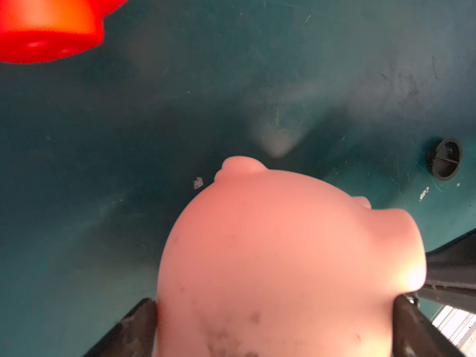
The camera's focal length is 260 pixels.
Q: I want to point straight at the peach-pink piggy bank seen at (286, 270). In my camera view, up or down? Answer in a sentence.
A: Shift up, then it points at the peach-pink piggy bank seen at (286, 270).
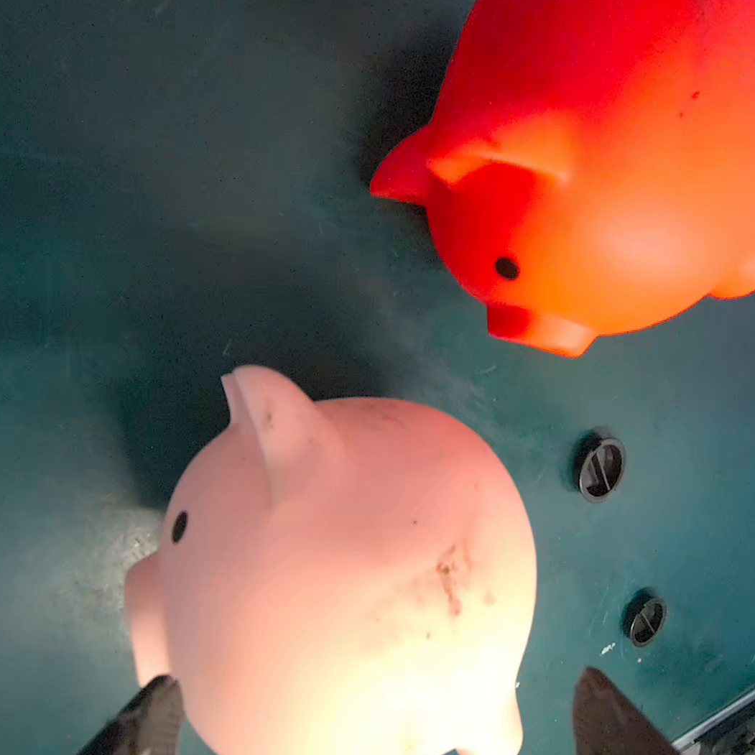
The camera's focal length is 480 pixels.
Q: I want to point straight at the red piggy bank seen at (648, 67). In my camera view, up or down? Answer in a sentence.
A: Shift up, then it points at the red piggy bank seen at (648, 67).
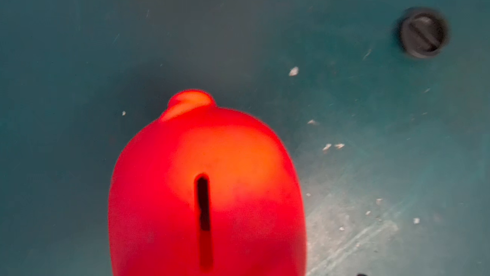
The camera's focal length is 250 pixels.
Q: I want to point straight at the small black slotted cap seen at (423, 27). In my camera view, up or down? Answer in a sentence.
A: Shift up, then it points at the small black slotted cap seen at (423, 27).
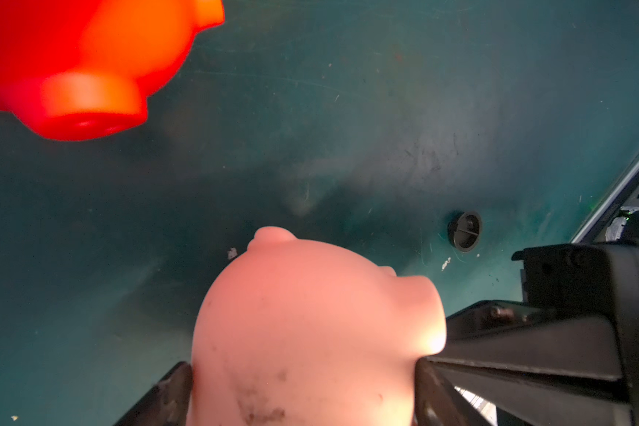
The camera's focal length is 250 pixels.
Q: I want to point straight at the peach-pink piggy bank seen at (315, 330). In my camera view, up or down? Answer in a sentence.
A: Shift up, then it points at the peach-pink piggy bank seen at (315, 330).
